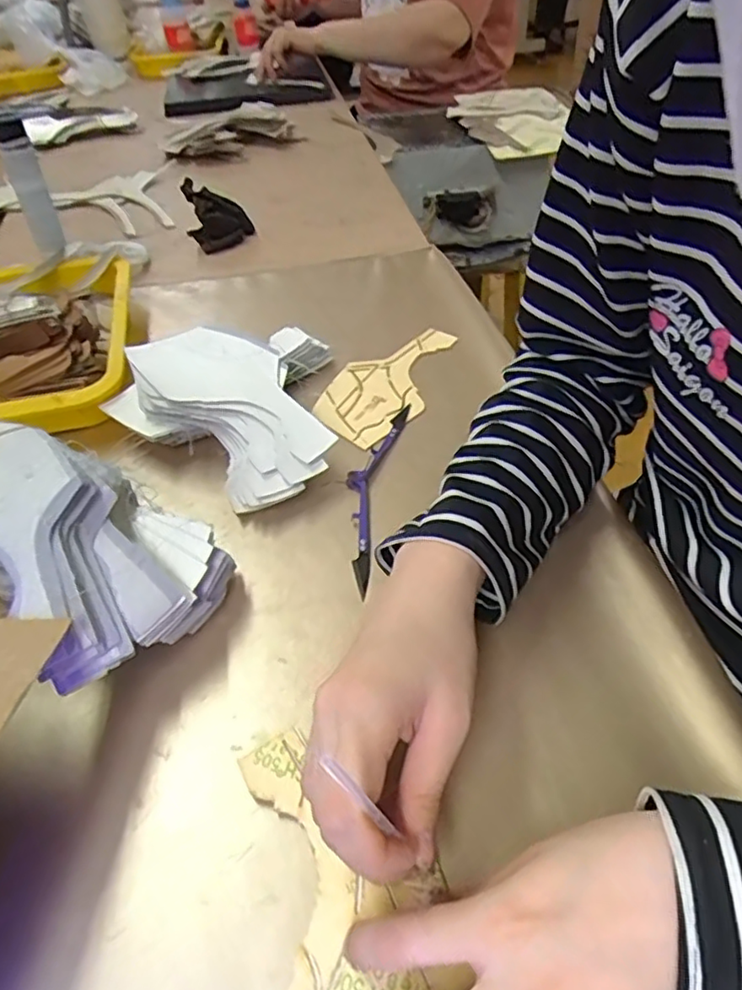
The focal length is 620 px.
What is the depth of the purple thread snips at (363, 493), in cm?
44.3
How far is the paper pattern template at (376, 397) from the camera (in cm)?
53.4
